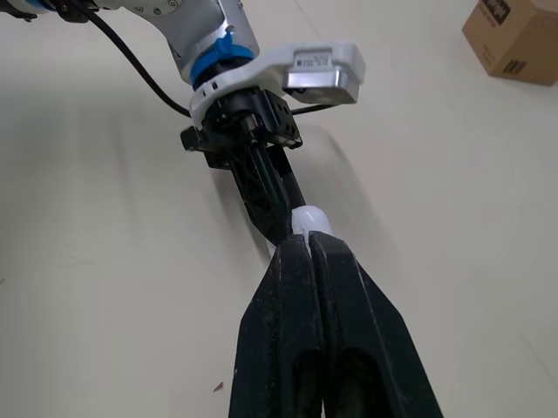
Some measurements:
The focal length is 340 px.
Q: distance from camera to pixel (289,286)? Roughly is fine.
A: 0.07 m
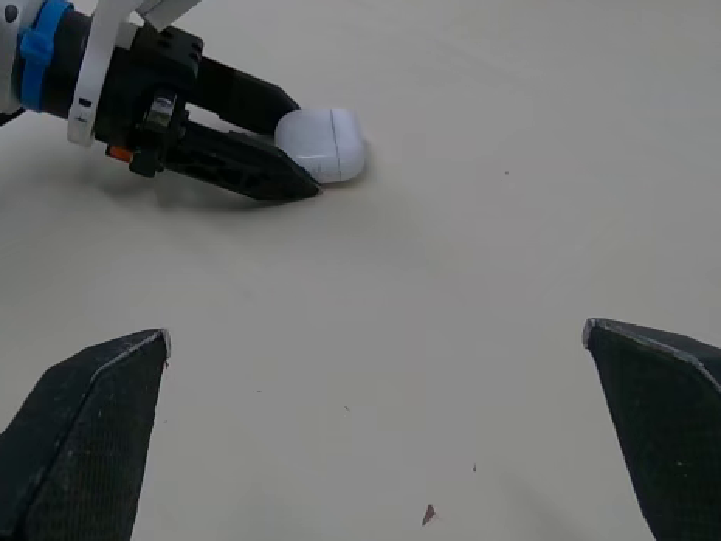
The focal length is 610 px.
Q: distance from camera to pixel (402,51)? Roughly is fine.
A: 0.41 m
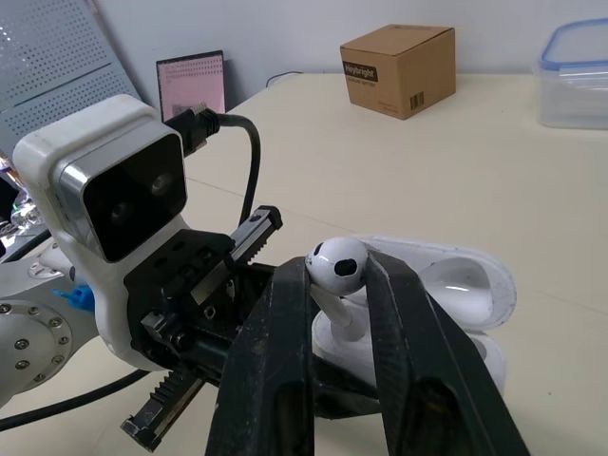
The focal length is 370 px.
Q: distance from camera to pixel (553,86)? Roughly is fine.
A: 0.41 m
